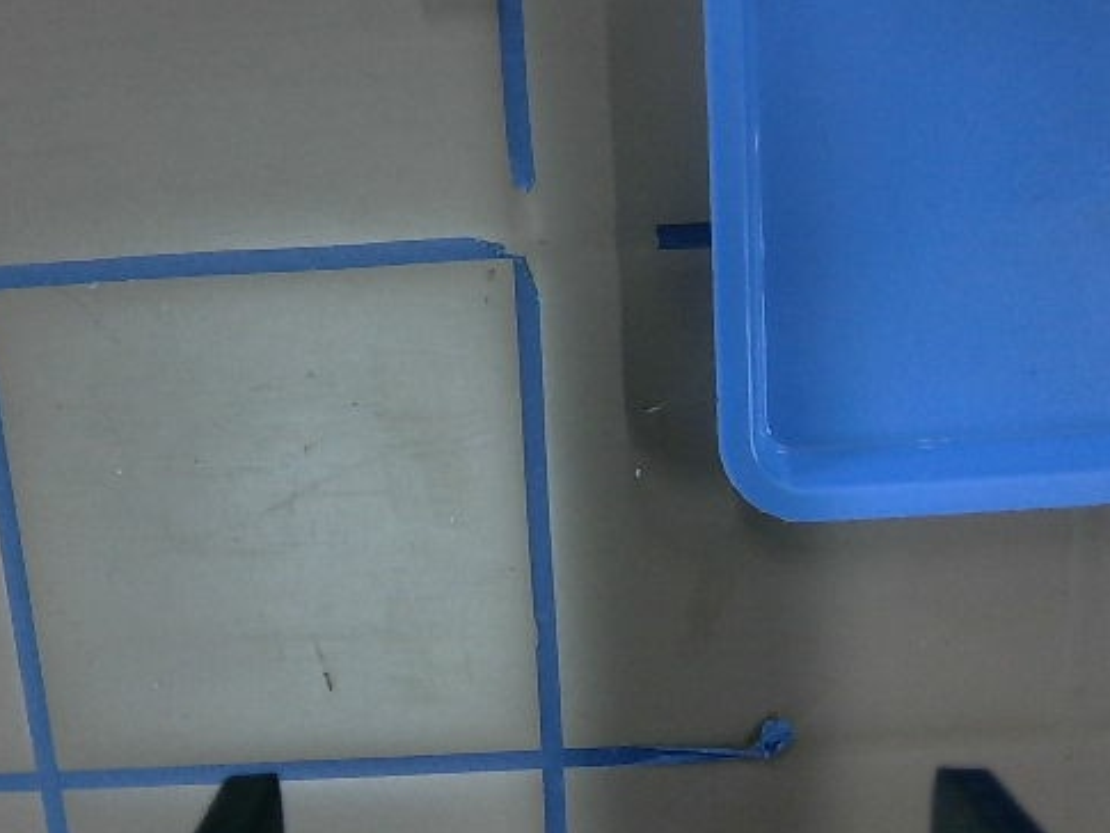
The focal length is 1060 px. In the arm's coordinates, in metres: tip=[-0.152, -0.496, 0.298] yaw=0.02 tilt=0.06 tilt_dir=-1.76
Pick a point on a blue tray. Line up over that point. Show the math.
Blue tray: pixel (985, 56)
Where the gripper would land: (571, 415)
Gap right in the picture ~ 0.169 m
Gap up in the picture ~ 0.147 m
Picture right, in the arm's axes = (cos(yaw), sin(yaw)) = (cos(0.02), sin(0.02)) = (1.000, 0.020)
Picture up, in the arm's axes = (-sin(yaw), cos(yaw)) = (-0.020, 1.000)
Move = gap right * picture right + gap up * picture up = 0.169 * (1.000, 0.020) + 0.147 * (-0.020, 1.000) = (0.166, 0.150) m
Target = tip + move = (-0.152, -0.496) + (0.166, 0.150) = (0.014, -0.346) m
Length of the move = sqrt(0.166**2 + 0.150**2) = 0.224 m
Lined up to begin with (within 0.02 m)? 0.224 >= 0.02, so no
